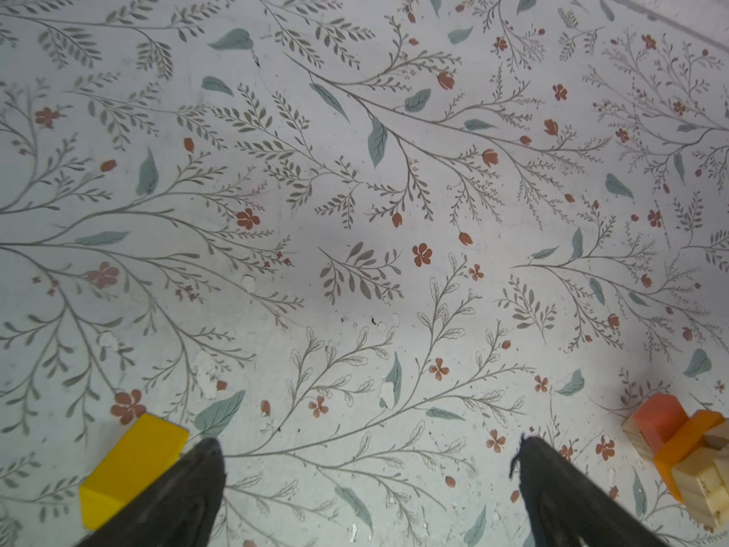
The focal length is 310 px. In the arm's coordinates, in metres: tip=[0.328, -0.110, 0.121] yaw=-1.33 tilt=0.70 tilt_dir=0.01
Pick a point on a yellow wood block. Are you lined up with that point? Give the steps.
Yellow wood block: pixel (719, 436)
Where the gripper would land if lowered straight down: (337, 399)
Offset right in the image ~ 0.241 m
Offset up in the image ~ -0.022 m
Image right, in the arm's axes = (cos(yaw), sin(yaw)) = (cos(-1.33), sin(-1.33)) = (0.238, -0.971)
Image up, in the arm's axes = (-sin(yaw), cos(yaw)) = (0.971, 0.238)
Move = offset right * image right + offset up * image up = 0.241 * (0.238, -0.971) + (-0.022) * (0.971, 0.238) = (0.036, -0.239) m
Target = tip + move = (0.328, -0.110) + (0.036, -0.239) = (0.364, -0.349) m
Length of the move = sqrt(0.036**2 + (-0.239)**2) = 0.242 m
Lined up (within 0.02 m)? 0.242 >= 0.02, so no
